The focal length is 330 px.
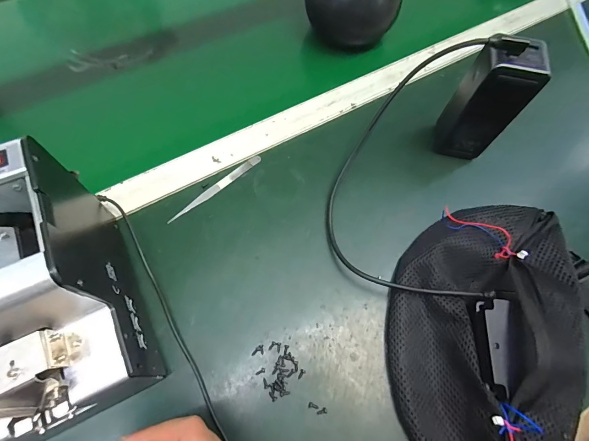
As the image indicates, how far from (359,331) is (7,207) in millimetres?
305

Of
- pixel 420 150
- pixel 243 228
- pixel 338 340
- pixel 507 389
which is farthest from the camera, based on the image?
pixel 420 150

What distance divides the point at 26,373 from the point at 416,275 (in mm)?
313

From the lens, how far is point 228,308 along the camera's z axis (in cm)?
32.4

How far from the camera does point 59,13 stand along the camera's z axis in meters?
0.638

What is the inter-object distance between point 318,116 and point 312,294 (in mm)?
230

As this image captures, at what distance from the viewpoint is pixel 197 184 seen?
379mm

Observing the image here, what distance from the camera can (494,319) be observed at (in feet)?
0.931

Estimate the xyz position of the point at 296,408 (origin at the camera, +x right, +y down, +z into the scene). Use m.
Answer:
(0.002, 0.168, 0.291)

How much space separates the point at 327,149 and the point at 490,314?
248 mm

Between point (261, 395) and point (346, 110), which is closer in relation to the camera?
point (261, 395)

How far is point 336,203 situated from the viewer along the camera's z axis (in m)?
0.381

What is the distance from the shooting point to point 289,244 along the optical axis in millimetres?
356

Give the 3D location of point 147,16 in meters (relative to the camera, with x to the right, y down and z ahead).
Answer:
(-0.311, -0.432, 0.692)

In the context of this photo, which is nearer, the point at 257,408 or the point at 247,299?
the point at 257,408

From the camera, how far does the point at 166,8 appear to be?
0.688 m

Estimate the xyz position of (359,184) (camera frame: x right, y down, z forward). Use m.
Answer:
(0.079, -0.044, 0.397)

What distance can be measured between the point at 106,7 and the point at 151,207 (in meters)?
0.558

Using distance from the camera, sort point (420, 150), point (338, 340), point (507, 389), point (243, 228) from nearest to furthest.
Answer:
point (507, 389) < point (338, 340) < point (243, 228) < point (420, 150)

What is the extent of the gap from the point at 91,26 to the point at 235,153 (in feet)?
1.807

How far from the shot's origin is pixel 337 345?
0.316 meters

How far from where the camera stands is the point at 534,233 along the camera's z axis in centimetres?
32.4
